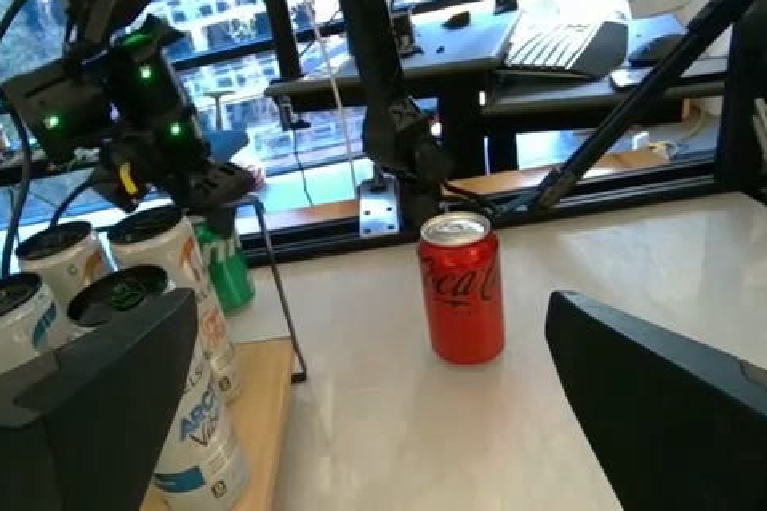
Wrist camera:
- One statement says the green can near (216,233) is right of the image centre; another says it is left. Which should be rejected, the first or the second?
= the first
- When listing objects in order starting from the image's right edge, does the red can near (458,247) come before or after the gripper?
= before
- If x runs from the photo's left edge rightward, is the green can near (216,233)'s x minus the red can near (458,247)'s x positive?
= no
